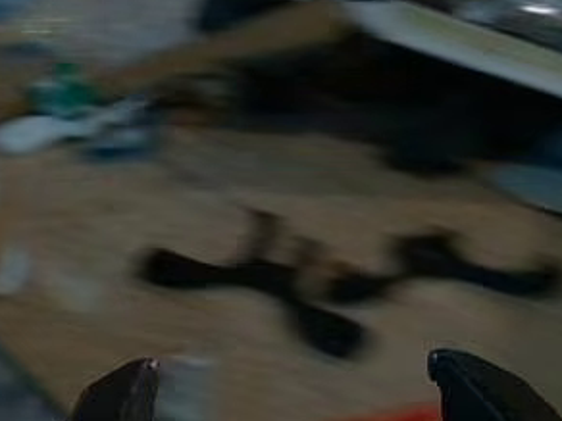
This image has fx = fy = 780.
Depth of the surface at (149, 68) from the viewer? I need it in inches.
Approximately 17.2 in.
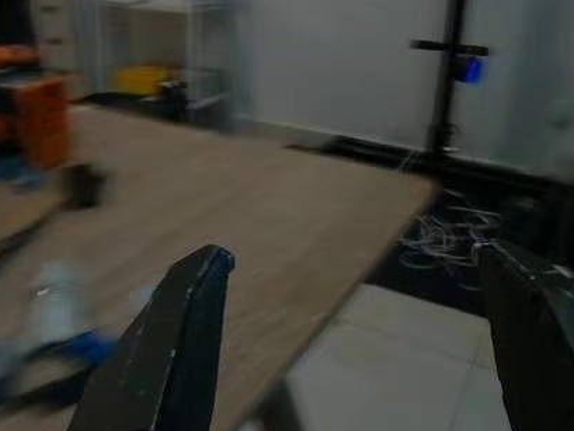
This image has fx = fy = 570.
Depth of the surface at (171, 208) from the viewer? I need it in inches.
Approximately 18.7 in.
